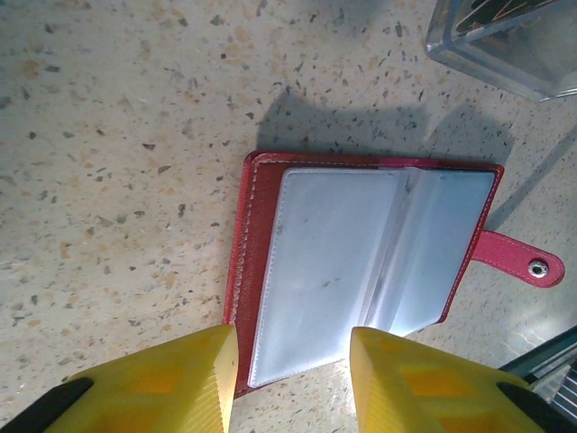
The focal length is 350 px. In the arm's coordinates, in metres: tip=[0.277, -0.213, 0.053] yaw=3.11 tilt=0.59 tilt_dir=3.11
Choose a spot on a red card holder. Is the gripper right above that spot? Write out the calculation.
Red card holder: pixel (529, 263)
Spot straight below the gripper: (235, 276)
Offset right in the picture: about 0.169 m
Offset up in the picture: about -0.044 m (measured in the arm's xy plane; from this camera angle, the point appears above the landing spot)
Picture right, in the arm's axes = (cos(yaw), sin(yaw)) = (cos(3.11), sin(3.11)) = (-1.000, 0.032)
Picture up, in the arm's axes = (-sin(yaw), cos(yaw)) = (-0.032, -1.000)
Move = offset right * picture right + offset up * picture up = 0.169 * (-1.000, 0.032) + (-0.044) * (-0.032, -1.000) = (-0.168, 0.049) m
New position = tip + move = (0.277, -0.213) + (-0.168, 0.049) = (0.109, -0.164) m
Distance to move = sqrt((-0.168)^2 + 0.049^2) = 0.175 m
Lined up (within 0.02 m)? 0.175 >= 0.02, so no
